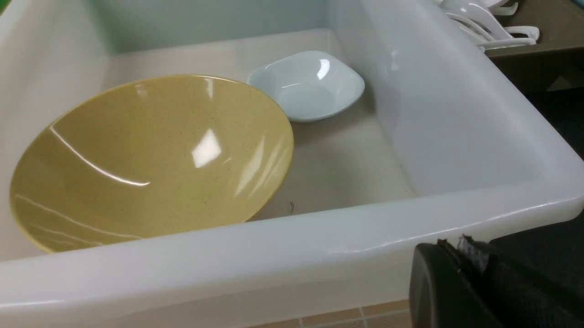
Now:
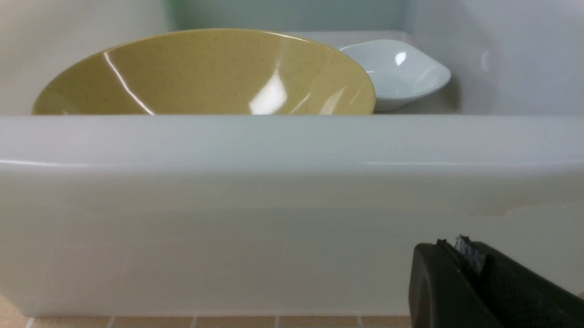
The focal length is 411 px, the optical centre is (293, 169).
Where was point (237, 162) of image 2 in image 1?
[180, 282]
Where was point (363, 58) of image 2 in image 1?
[290, 72]
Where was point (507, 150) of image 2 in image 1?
[356, 244]
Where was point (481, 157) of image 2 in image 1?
[339, 253]
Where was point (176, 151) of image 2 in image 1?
[137, 280]
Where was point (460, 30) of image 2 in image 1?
[369, 40]
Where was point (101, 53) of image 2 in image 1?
[48, 128]
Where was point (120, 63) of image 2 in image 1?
[68, 135]
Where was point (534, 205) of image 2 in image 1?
[382, 270]
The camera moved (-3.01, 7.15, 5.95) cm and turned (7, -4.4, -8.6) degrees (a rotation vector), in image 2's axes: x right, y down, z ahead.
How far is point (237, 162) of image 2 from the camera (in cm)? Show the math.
In image 1: (180, 282)
Lens distortion: small
Corrected for the turn = (180, 282) rotated by (-7, 4.4, 8.6) degrees = (190, 319)
Shift in y = 319 - 162 = 157 px
Pixels from centre = 319 - 169 = 150 px
Depth = (focal length * move down - pixels from centre * move ahead) / shift = (411 * 7.15 - 150 * 5.95) / 157 = (2938.65 - 892.5) / 157 = 2046.15 / 157 = 13.0 cm
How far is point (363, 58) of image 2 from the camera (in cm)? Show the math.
In image 1: (290, 72)
Lens distortion: small
Corrected for the turn = (290, 72) rotated by (-7, 4.4, 8.6) degrees = (332, 126)
Shift in y = 126 - 58 = 68 px
Pixels from centre = 126 - 169 = -43 px
Depth = (focal length * move down - pixels from centre * move ahead) / shift = (411 * 7.15 - (-43) * 5.95) / 68 = (2938.65 - (-255.85)) / 68 = 3194.5 / 68 = 47.0 cm
